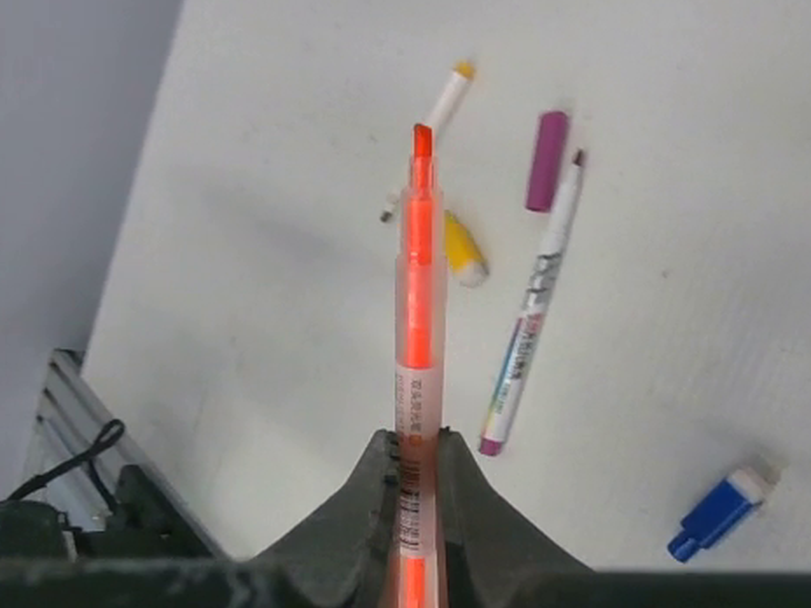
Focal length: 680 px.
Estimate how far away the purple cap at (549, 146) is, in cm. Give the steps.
True span ≈ 4.2 cm
Edges: (537, 209), (557, 110)
Span in the image = √((557 − 537)² + (209 − 110)²) = 101 px
Depth = focal length × true span / span in the image = 680 × 4.2 / 101 = 28.3 cm
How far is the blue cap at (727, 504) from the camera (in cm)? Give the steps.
True span ≈ 3.9 cm
Edges: (674, 554), (757, 477)
Span in the image = √((757 − 674)² + (554 − 477)²) = 113 px
Depth = focal length × true span / span in the image = 680 × 3.9 / 113 = 23.5 cm
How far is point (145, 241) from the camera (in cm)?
55.6
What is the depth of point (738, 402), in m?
0.235
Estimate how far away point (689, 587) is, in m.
0.034
